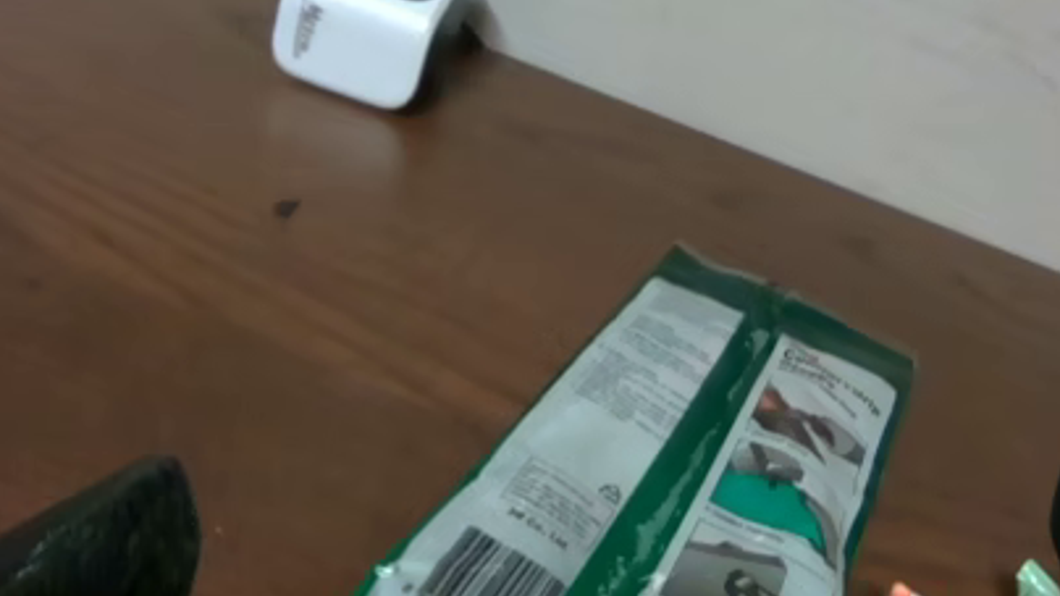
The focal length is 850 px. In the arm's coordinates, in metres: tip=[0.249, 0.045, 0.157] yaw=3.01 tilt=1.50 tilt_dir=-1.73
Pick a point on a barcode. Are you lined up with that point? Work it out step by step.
Barcode: pixel (478, 581)
Where the gripper would land if it went straight down: below the picture
Error right in the picture ≈ 0.005 m
Error up in the picture ≈ 0.102 m
Picture right, in the arm's axes = (cos(yaw), sin(yaw)) = (cos(3.01), sin(3.01)) = (-0.991, 0.131)
Picture up, in the arm's axes = (-sin(yaw), cos(yaw)) = (-0.131, -0.991)
Move = error right · picture right + error up · picture up = 0.005 · (-0.991, 0.131) + 0.102 · (-0.131, -0.991) = (-0.018, -0.100) m
Target = tip + move = (0.249, 0.045) + (-0.018, -0.100) = (0.231, -0.055) m
Distance to move = √((-0.018)² + (-0.100)²) = 0.102 m
Lined up (within 0.02 m)? 0.102 ≥ 0.02, so no
